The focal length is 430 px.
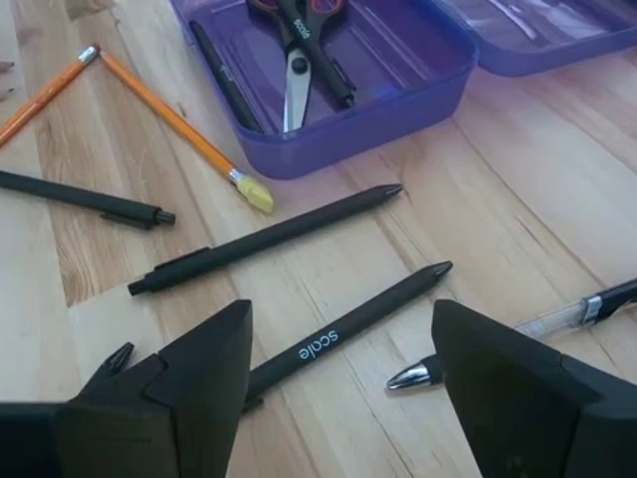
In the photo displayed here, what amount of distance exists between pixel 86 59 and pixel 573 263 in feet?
1.10

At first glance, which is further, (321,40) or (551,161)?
(321,40)

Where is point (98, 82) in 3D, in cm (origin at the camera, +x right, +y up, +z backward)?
(-15.5, 11.0, -29.7)

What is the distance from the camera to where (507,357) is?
76mm

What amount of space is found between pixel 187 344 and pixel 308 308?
0.407 ft

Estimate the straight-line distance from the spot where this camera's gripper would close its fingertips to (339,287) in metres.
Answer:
0.09

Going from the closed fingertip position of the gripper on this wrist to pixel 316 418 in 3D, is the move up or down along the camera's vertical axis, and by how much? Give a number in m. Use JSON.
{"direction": "down", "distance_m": 0.053}

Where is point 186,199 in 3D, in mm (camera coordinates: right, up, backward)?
(-73, 22, -237)

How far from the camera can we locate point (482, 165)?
0.24 meters

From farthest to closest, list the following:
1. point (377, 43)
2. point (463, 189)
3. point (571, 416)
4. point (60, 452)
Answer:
point (377, 43)
point (463, 189)
point (571, 416)
point (60, 452)

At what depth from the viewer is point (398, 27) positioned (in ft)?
0.96

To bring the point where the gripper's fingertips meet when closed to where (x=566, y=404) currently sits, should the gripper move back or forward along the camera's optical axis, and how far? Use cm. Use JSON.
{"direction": "back", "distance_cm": 4.7}

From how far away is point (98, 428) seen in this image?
0.04 m

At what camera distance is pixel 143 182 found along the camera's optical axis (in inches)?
9.69

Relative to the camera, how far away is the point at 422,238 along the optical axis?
0.21m

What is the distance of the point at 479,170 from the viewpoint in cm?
23.5

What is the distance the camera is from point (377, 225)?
0.22 m

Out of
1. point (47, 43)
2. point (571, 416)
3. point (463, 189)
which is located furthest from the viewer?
point (47, 43)

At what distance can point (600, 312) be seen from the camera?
0.18 metres

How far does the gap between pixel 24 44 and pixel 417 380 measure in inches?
14.81

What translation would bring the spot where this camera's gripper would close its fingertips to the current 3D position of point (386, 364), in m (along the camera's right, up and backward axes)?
(0.022, -0.034, -0.074)

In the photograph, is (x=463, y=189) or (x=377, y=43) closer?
(x=463, y=189)

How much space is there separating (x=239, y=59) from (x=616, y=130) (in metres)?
0.23

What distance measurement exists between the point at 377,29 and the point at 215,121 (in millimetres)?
131

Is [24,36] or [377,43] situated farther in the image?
[24,36]

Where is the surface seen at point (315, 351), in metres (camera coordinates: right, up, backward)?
(-0.002, -0.047, -0.181)

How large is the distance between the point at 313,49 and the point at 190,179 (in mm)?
117
